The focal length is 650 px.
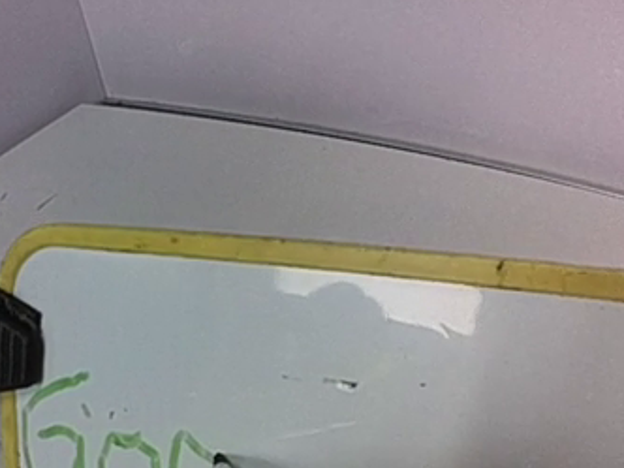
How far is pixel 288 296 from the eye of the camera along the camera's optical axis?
5.26 inches

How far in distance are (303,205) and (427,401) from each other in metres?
0.40

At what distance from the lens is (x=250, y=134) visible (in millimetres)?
641

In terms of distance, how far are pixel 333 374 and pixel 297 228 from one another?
0.37 metres

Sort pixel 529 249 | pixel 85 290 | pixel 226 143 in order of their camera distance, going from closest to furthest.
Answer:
pixel 85 290 → pixel 529 249 → pixel 226 143

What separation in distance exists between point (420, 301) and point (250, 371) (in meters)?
0.04

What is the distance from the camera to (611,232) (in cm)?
45.0

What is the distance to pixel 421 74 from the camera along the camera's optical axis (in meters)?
0.59

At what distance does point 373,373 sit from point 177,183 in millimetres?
471

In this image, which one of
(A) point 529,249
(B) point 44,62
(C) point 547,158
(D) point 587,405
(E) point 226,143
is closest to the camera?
(D) point 587,405

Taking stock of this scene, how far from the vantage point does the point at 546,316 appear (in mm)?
118

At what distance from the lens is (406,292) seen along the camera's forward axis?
12.6 cm

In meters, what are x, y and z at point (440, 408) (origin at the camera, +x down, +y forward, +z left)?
(0.034, 0.126, -0.026)

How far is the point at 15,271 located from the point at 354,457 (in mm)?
96

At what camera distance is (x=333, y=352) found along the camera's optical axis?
132mm

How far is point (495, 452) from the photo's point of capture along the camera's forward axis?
123 millimetres

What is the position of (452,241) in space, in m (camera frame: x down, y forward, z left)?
(0.005, 0.460, -0.101)

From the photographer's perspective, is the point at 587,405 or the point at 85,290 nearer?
the point at 587,405

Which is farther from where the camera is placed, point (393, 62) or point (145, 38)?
point (145, 38)

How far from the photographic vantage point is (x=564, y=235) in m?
0.45

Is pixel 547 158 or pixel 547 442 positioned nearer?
pixel 547 442

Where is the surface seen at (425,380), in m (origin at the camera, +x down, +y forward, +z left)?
(0.029, 0.126, -0.023)

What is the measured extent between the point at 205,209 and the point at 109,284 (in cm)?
38.9
